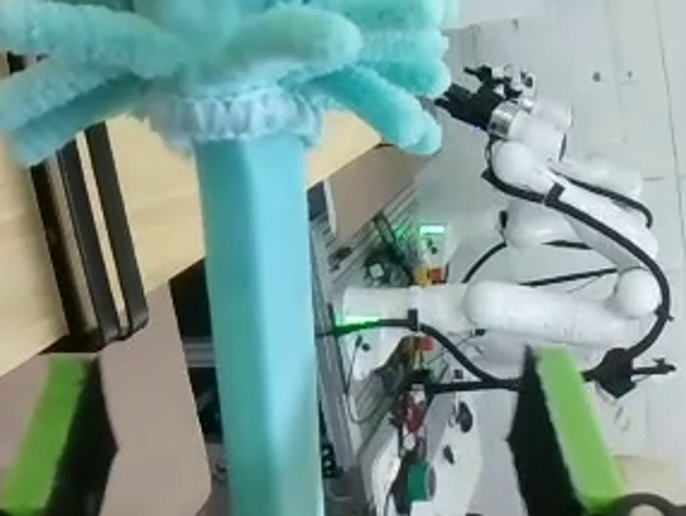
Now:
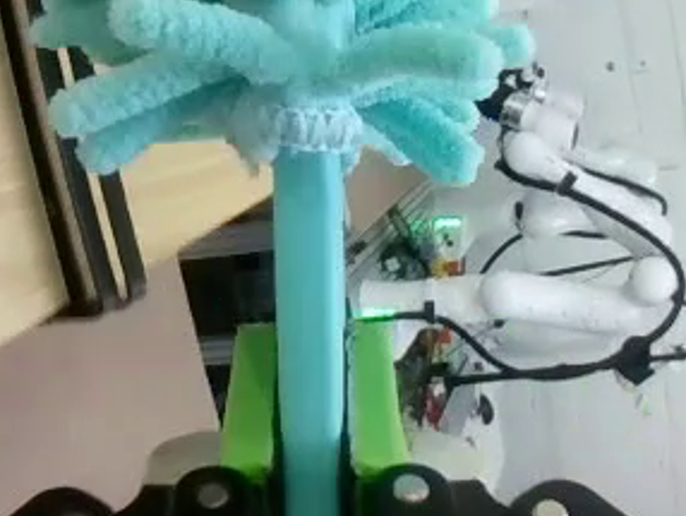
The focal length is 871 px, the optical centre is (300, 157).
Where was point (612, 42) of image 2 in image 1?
[600, 52]
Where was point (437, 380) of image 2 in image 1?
[418, 387]
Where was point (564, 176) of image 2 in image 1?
[551, 187]
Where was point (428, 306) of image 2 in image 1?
[411, 313]
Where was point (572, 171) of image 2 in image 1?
[558, 182]
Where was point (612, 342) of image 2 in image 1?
[594, 354]
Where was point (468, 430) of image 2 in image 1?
[448, 438]
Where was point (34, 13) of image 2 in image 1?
hidden
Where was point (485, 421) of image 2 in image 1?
[464, 429]
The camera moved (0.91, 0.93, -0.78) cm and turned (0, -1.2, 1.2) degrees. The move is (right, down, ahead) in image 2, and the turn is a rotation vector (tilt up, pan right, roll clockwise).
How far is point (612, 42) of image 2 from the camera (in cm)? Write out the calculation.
Same point in image 1: (600, 52)
Lens distortion: too large to triangulate
Depth by eye: about 320.0 cm
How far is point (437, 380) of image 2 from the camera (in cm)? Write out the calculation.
Same point in image 1: (418, 387)
Lens distortion: too large to triangulate
Depth by eye: about 236.5 cm
